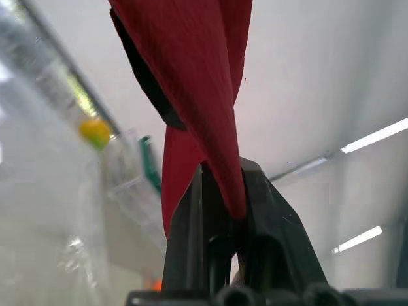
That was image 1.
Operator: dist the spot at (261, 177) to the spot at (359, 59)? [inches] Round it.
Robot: 38 inches
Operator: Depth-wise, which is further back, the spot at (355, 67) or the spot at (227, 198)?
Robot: the spot at (355, 67)
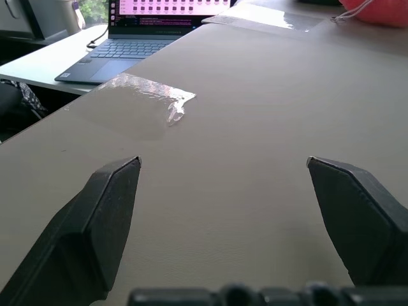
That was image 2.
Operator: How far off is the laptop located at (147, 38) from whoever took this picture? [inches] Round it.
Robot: 24 inches
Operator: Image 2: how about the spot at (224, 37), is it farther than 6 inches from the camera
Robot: yep
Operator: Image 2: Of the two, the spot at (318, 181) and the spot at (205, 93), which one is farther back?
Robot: the spot at (205, 93)
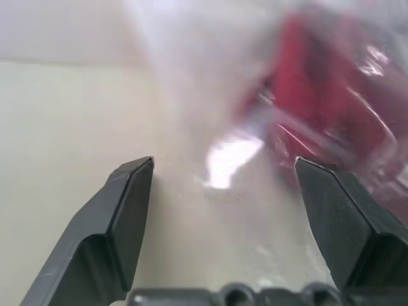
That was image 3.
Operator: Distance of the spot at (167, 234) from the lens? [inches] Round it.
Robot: 4 inches
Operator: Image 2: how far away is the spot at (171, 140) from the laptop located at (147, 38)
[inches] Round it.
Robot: 21 inches
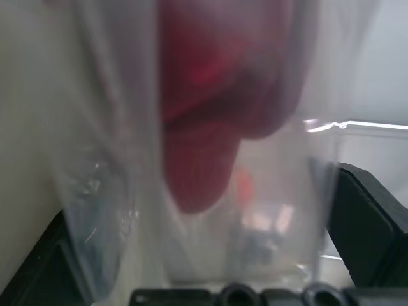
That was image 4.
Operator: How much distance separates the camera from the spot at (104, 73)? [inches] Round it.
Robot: 4 inches
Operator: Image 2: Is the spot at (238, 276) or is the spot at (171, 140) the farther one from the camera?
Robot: the spot at (171, 140)
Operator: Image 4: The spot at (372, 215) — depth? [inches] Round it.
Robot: 3 inches
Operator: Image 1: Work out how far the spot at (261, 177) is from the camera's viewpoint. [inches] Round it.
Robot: 3 inches
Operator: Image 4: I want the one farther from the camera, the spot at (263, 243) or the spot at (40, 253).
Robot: the spot at (263, 243)
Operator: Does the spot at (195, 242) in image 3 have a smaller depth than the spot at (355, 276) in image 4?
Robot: nope
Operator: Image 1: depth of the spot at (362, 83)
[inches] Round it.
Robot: 35 inches
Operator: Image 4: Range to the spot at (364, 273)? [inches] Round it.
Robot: 3 inches
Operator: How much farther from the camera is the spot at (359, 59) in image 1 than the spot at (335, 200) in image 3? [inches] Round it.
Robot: 30 inches
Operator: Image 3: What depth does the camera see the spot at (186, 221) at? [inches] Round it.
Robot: 4 inches
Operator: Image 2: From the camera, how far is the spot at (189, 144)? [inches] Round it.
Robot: 6 inches
